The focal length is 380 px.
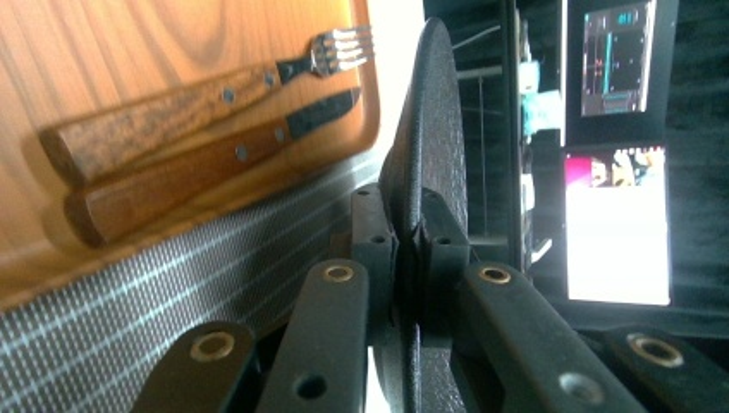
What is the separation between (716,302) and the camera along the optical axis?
1.757 metres

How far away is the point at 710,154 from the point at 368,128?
2085 mm

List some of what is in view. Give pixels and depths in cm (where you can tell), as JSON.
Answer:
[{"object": "placemat", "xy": [129, 291], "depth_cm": 12.1}, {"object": "tray", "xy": [129, 33], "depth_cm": 11.9}, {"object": "wooden-handled knife", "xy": [214, 169], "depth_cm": 13.6}, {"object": "fork", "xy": [258, 81], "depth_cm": 15.8}, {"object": "plate", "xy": [425, 162]}]

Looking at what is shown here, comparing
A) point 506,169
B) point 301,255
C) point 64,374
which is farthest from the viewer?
point 506,169

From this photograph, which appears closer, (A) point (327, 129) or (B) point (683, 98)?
(A) point (327, 129)

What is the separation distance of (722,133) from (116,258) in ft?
7.409

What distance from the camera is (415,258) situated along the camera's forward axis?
0.292 feet

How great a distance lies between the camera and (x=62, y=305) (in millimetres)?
103

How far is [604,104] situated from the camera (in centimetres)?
144.7

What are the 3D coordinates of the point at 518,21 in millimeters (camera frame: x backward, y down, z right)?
(-1050, -523, 438)

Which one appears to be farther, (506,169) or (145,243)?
(506,169)

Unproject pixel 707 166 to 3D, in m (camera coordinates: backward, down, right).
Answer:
(-1.670, -0.181, 1.548)

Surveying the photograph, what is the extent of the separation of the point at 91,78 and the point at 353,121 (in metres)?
0.165

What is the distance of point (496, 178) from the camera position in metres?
1.770

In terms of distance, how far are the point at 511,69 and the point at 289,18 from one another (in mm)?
1040

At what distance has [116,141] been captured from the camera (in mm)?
106

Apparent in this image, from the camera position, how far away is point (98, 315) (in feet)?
0.367

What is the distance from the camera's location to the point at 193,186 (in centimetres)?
12.8
